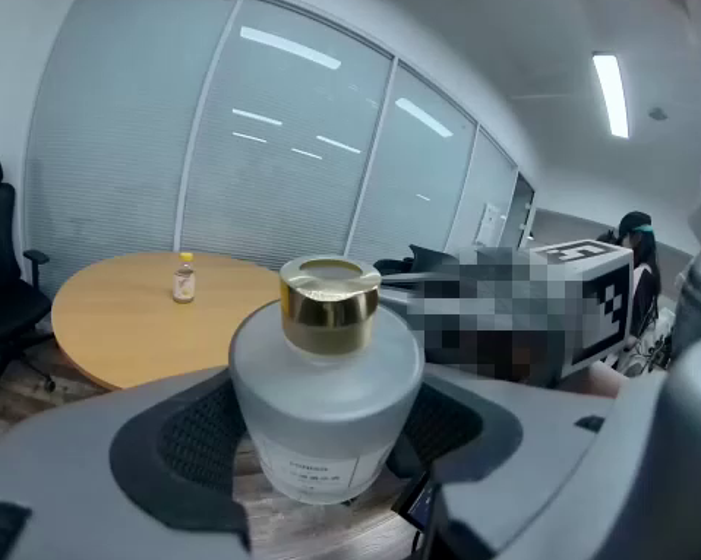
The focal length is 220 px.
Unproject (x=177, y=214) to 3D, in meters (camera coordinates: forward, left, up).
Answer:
(0.961, 0.940, 0.348)

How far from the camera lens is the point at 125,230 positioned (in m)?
0.837

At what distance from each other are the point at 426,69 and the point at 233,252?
6.588 ft

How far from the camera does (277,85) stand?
929mm

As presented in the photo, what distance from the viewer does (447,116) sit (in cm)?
155.1

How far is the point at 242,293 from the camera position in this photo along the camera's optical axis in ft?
2.743

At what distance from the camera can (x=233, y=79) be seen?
2.650 feet

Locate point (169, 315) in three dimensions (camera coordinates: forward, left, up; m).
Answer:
(0.543, 0.544, -0.120)

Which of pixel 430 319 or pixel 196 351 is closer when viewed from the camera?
pixel 430 319

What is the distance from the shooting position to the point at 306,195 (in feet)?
4.217

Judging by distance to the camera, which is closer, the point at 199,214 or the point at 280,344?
the point at 280,344

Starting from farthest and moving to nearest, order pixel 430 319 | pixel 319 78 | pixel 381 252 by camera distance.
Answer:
pixel 381 252 > pixel 319 78 > pixel 430 319

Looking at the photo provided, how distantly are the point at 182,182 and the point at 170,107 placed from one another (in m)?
0.418

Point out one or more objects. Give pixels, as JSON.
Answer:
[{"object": "frosted glass bottle", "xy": [327, 401]}]

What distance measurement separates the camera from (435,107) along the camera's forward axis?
1465 millimetres

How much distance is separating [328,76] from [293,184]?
2.410 feet

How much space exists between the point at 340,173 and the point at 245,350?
145.2 cm

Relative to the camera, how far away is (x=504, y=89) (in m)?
1.744
